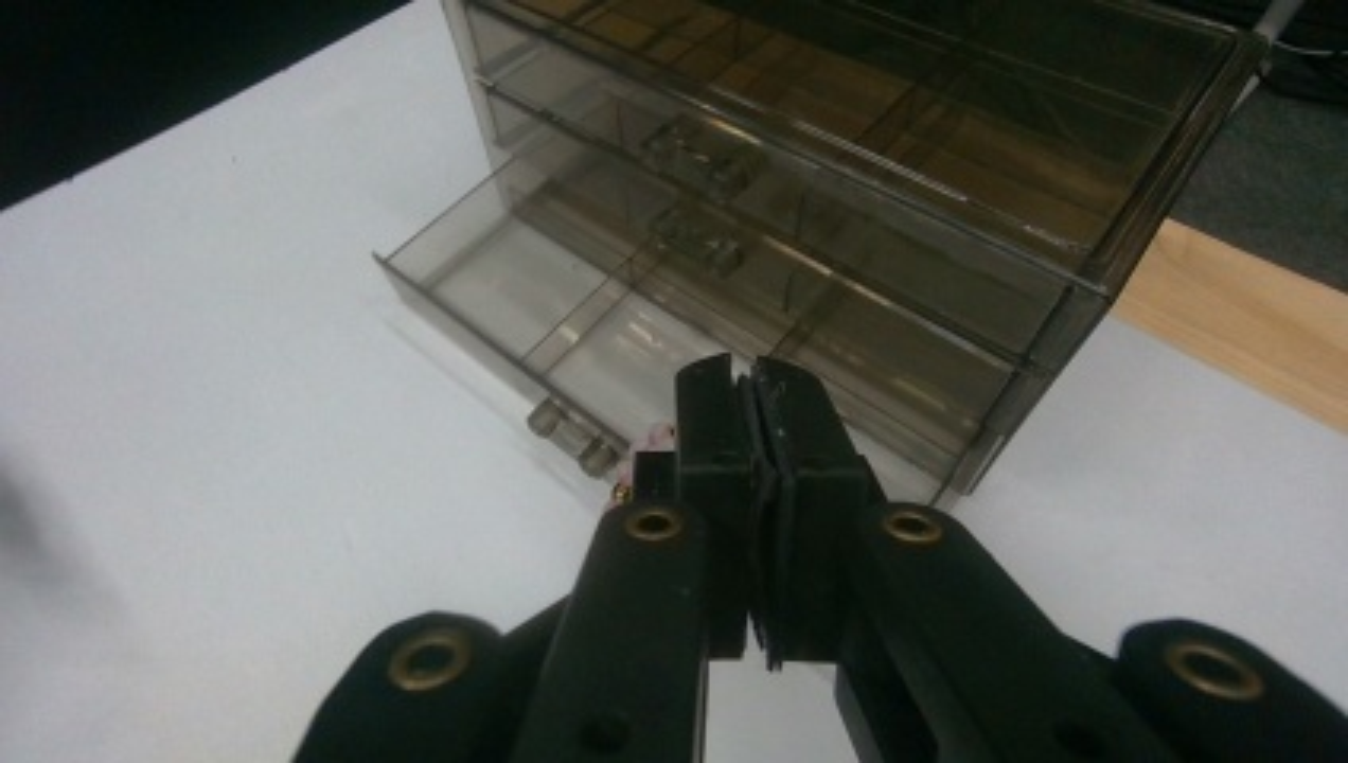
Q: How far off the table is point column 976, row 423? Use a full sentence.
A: Point column 976, row 423 is 4cm above the table.
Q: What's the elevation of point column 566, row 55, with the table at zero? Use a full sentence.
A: Relative to the table, the height of point column 566, row 55 is 10cm.
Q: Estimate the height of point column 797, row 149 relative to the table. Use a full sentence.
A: Point column 797, row 149 is 10cm above the table.
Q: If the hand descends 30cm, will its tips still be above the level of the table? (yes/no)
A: no
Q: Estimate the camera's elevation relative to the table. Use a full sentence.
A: The lens's height over the table is 22cm.
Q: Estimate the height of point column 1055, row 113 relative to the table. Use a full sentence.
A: Relative to the table, the height of point column 1055, row 113 is 6cm.
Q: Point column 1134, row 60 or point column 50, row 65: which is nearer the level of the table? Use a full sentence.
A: Of point column 1134, row 60 and point column 50, row 65, point column 50, row 65 is lower.
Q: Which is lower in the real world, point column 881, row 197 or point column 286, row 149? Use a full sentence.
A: The one that's lower is point column 286, row 149.
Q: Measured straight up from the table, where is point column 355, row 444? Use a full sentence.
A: Measured up from the table, point column 355, row 444 is at 0cm.
